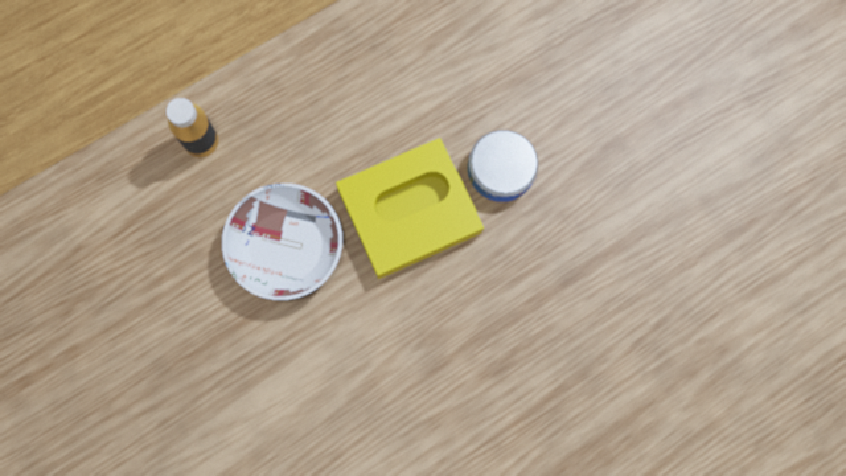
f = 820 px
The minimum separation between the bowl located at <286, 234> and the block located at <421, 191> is 0.017 m.
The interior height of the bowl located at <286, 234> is 0.031 m.
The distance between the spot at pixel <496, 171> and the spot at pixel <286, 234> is 0.265 m.
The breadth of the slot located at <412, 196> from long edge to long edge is 0.041 m.
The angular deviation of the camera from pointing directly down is 13°.
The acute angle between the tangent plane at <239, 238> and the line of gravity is 45°.
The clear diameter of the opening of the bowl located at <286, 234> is 0.133 m.
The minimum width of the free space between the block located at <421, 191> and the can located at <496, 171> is 0.014 m.
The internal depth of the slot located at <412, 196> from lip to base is 0.025 m.
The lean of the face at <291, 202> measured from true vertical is 47°.
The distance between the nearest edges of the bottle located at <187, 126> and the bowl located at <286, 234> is 0.083 m.
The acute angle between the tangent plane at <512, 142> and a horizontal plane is 1°.
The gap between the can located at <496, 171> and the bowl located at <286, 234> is 0.170 m.
